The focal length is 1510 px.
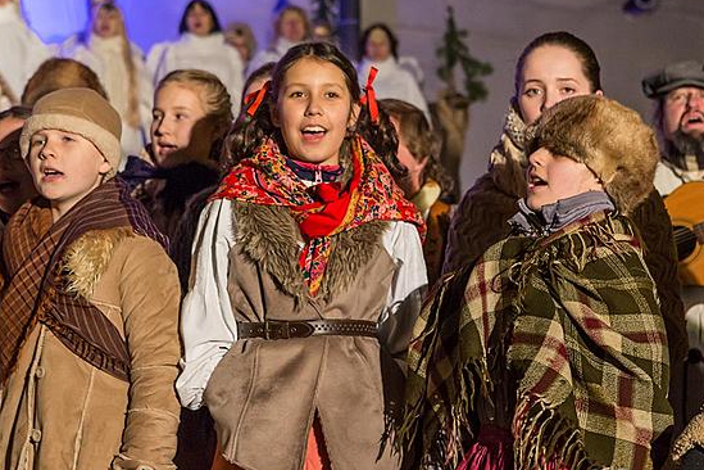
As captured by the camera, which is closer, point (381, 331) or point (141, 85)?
point (381, 331)

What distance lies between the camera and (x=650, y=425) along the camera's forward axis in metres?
3.34

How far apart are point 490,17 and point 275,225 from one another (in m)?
9.41

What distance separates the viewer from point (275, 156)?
392 centimetres

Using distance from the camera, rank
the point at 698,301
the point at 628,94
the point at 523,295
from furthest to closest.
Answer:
the point at 628,94, the point at 698,301, the point at 523,295

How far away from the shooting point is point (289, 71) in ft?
13.0

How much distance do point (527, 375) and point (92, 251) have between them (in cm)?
117

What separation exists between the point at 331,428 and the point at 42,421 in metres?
0.71

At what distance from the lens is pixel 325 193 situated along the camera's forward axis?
12.6 ft

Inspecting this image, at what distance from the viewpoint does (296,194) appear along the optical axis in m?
3.87

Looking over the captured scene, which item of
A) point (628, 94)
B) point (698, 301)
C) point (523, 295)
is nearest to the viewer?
point (523, 295)

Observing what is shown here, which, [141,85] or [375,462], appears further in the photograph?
[141,85]

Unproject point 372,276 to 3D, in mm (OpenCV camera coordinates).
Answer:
(52, 105, 3805)

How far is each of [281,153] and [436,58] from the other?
28.3ft

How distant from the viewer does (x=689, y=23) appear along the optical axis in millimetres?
13704

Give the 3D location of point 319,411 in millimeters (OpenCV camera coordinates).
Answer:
(-78, 429, 3683)

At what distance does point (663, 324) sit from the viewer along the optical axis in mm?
3529

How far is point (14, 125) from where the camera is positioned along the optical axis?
4.70 metres

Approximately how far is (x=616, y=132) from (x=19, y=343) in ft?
5.17

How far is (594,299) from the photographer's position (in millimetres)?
3386

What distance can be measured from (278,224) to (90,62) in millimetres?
7690

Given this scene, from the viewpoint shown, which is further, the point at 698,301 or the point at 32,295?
the point at 698,301

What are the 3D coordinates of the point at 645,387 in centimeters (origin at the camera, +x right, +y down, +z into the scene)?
(65, 33, 335)
